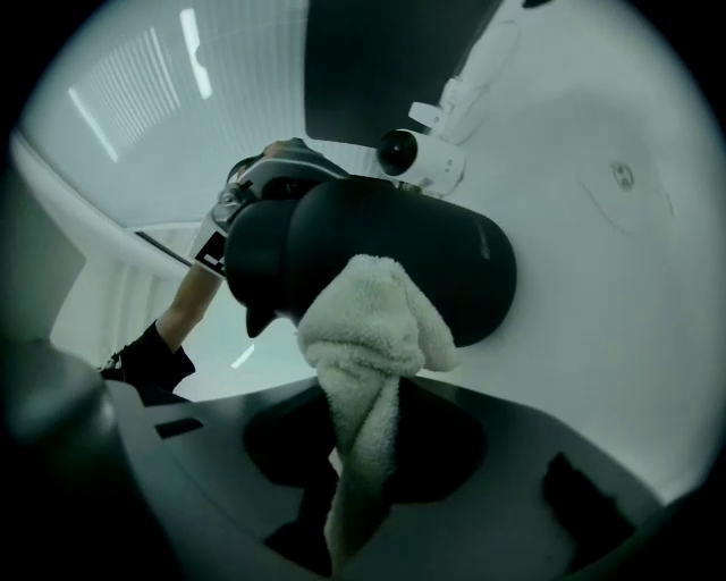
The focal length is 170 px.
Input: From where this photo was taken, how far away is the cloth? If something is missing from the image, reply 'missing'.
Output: Approx. 8.0cm
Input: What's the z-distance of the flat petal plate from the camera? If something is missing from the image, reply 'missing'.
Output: missing
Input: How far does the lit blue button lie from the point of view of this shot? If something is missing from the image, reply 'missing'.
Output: missing
